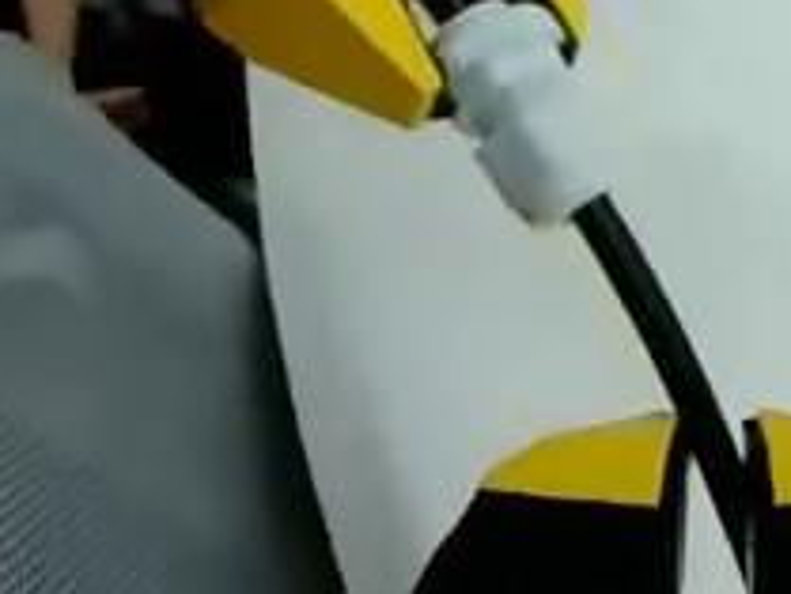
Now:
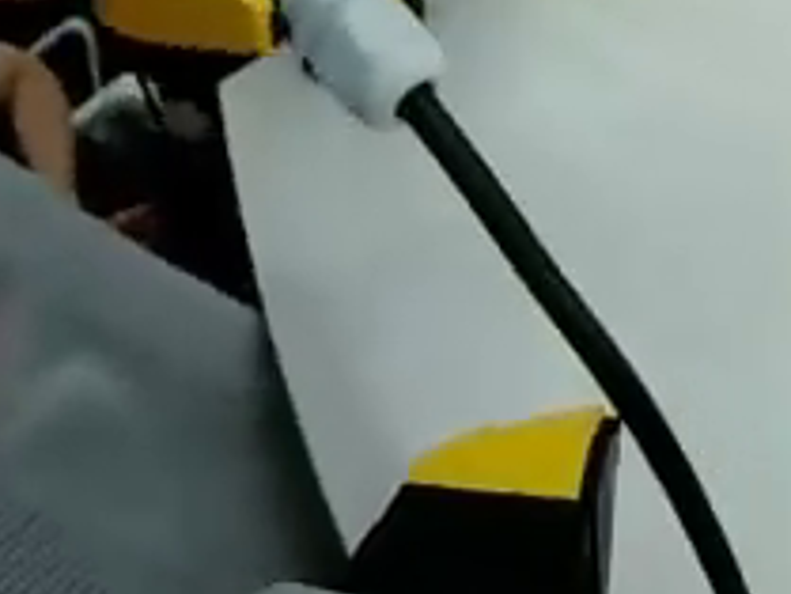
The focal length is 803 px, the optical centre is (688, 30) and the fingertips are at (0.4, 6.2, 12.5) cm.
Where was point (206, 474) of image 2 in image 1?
[183, 412]
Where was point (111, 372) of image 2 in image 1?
[100, 288]
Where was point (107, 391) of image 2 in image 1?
[94, 306]
